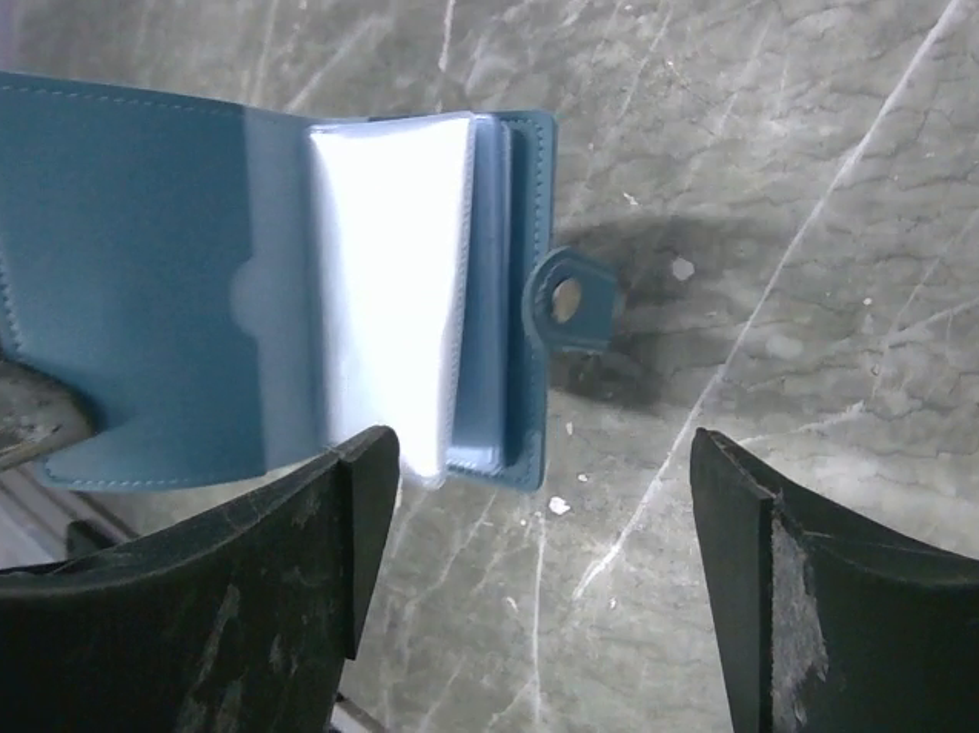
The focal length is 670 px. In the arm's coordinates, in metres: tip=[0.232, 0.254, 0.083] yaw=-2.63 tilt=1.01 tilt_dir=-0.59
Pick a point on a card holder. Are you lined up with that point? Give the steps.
Card holder: at (151, 194)
Where the gripper would land if it went straight down: (689, 417)
Gap right in the image ≈ -0.088 m
Gap up in the image ≈ 0.060 m
Image right, in the arm's axes = (cos(yaw), sin(yaw)) = (cos(-2.63), sin(-2.63)) = (-0.872, -0.490)
Image up, in the arm's axes = (-sin(yaw), cos(yaw)) = (0.490, -0.872)
Move = gap right * image right + gap up * image up = -0.088 * (-0.872, -0.490) + 0.060 * (0.490, -0.872) = (0.106, -0.009) m
Target = tip + move = (0.232, 0.254) + (0.106, -0.009) = (0.338, 0.245) m
Distance to move = sqrt(0.106^2 + (-0.009)^2) = 0.106 m
Lined up (within 0.02 m)? 0.106 >= 0.02, so no
